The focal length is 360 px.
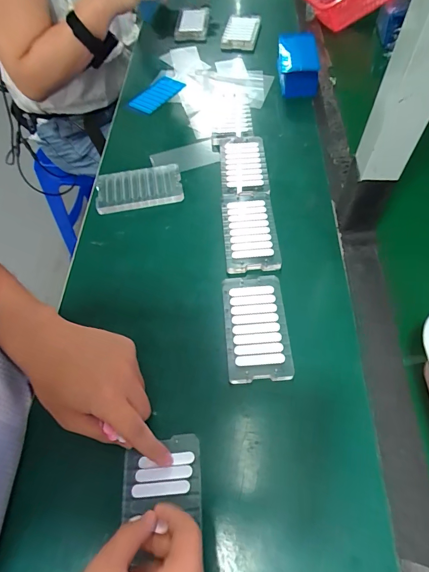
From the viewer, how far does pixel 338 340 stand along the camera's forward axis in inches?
15.81

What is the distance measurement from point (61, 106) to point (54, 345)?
683mm

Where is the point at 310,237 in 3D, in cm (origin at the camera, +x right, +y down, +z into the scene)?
(12.8, -6.4, 48.4)

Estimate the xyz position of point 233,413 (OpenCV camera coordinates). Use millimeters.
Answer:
(19, 129, 369)

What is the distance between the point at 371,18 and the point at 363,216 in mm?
527

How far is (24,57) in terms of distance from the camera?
2.174ft

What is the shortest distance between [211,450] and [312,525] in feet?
0.355

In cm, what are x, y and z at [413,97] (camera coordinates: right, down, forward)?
(17.4, -16.4, 31.3)

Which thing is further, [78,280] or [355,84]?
[355,84]

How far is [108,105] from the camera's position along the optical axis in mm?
857

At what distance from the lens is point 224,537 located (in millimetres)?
317

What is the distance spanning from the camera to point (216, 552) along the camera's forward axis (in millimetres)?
312

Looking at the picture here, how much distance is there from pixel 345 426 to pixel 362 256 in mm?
208

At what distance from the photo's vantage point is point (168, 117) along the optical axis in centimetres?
64.1

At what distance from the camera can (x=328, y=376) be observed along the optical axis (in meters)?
0.381

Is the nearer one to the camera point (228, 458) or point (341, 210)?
point (228, 458)

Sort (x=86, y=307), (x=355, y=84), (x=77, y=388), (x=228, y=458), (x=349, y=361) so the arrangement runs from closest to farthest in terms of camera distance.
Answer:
(x=77, y=388), (x=228, y=458), (x=349, y=361), (x=86, y=307), (x=355, y=84)

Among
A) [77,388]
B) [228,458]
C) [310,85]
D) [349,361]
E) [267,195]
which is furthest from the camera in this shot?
[310,85]

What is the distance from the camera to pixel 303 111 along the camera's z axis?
0.598 m

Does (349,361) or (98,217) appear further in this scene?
(98,217)

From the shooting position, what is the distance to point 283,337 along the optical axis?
0.393m

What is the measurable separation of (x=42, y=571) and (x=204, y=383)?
0.204 m

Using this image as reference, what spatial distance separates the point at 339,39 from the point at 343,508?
831 millimetres
